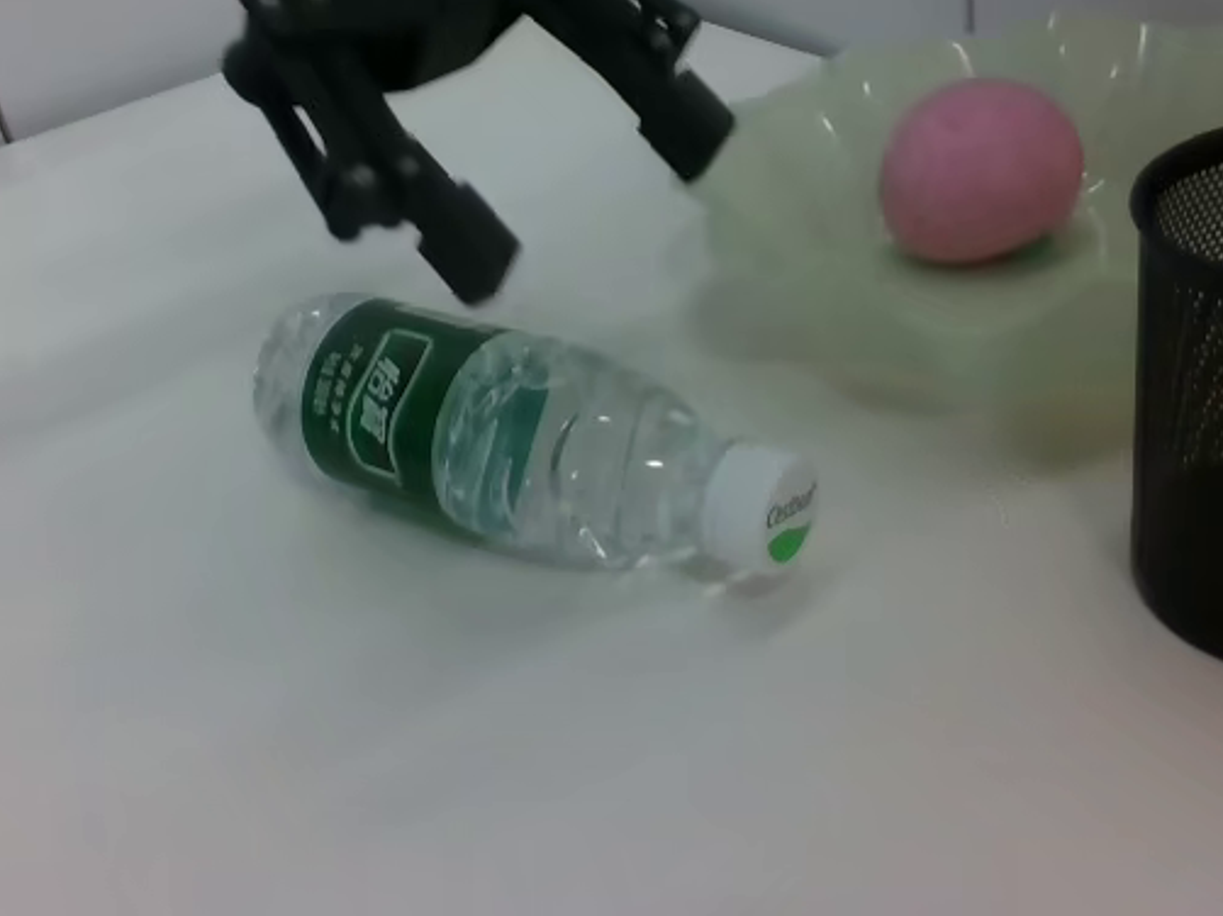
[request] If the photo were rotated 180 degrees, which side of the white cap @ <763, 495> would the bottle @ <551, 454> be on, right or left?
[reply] Right.
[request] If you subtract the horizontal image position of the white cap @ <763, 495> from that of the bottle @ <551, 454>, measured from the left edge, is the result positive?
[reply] No.
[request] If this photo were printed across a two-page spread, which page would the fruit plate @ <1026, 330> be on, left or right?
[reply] Right.
